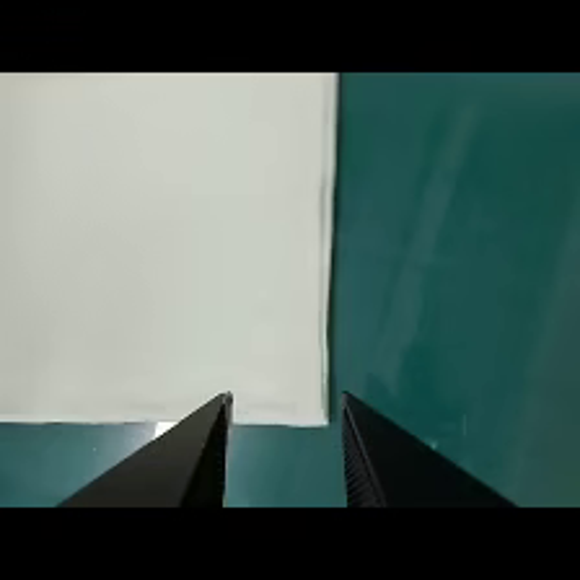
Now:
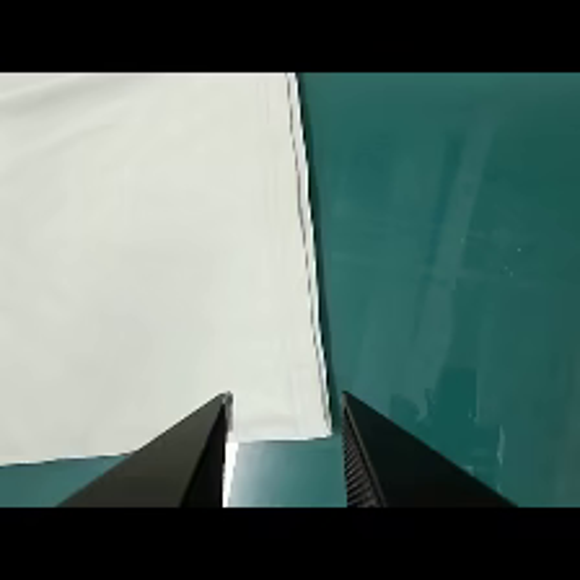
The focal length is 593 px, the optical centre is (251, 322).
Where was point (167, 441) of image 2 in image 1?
on the gripper
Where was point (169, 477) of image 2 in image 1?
on the gripper
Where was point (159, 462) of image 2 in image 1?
on the gripper
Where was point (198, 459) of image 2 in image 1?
on the gripper
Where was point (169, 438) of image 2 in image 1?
on the gripper
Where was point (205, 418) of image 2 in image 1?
on the gripper
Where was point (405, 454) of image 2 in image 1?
on the gripper
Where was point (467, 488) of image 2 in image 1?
on the gripper
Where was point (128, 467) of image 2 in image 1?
on the gripper
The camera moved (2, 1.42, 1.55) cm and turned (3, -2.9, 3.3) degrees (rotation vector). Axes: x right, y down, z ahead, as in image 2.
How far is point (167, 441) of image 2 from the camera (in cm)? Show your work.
Match in image 1: it moves with the camera, so can't triangulate
Estimated depth ~ 13.1 cm
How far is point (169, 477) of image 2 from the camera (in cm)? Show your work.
Match in image 1: it moves with the camera, so can't triangulate
Estimated depth ~ 11.3 cm
